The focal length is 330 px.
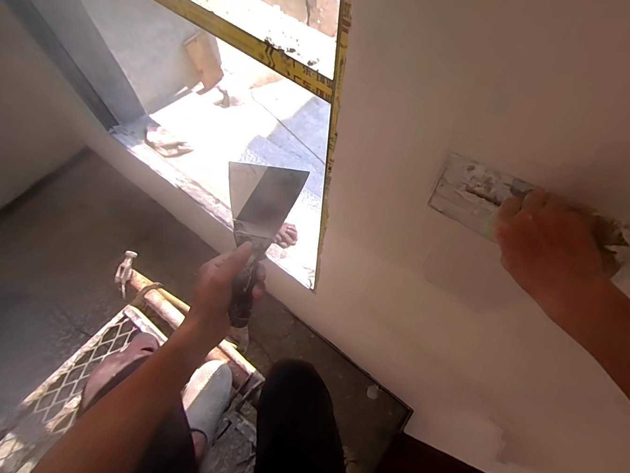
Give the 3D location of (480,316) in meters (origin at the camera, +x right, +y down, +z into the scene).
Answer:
(0.761, 0.368, 1.506)

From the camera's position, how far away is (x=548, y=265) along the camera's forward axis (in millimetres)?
335

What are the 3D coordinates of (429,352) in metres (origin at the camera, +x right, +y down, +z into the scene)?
(0.621, 0.631, 1.778)

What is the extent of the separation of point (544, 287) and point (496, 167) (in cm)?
17.0

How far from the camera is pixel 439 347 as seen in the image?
1723mm

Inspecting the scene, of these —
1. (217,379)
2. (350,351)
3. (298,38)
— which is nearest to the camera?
(298,38)

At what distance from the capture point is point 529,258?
346 millimetres

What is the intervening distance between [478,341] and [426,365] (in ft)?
1.280

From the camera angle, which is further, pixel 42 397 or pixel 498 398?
pixel 498 398

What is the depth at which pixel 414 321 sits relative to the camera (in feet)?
6.023

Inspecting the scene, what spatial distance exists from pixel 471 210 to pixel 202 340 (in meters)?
0.406

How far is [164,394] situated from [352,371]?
2385mm

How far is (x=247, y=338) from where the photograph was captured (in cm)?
267.7

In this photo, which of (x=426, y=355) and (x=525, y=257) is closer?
(x=525, y=257)

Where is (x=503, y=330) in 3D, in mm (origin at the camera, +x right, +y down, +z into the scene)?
(812, 402, 1407)

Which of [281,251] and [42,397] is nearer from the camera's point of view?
[42,397]

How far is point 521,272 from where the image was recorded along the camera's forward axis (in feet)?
1.168

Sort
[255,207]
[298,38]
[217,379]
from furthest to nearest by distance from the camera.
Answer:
[217,379], [298,38], [255,207]

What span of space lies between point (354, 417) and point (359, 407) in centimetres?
8.2

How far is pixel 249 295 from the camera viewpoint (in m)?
0.448

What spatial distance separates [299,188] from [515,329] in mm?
1334

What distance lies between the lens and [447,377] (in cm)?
167.3

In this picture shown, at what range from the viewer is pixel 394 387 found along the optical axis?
2.007m
